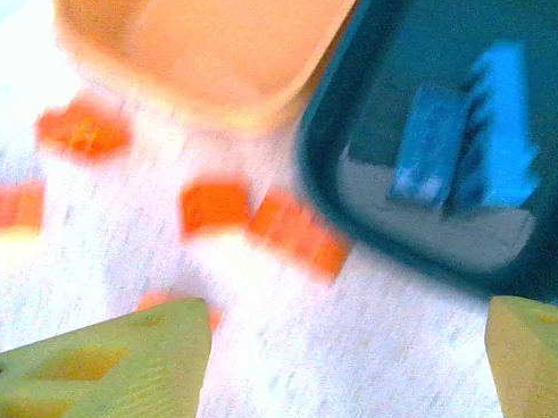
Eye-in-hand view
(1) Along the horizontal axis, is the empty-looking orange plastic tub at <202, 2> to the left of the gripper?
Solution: Yes
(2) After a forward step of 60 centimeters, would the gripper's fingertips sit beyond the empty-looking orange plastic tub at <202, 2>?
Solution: Yes
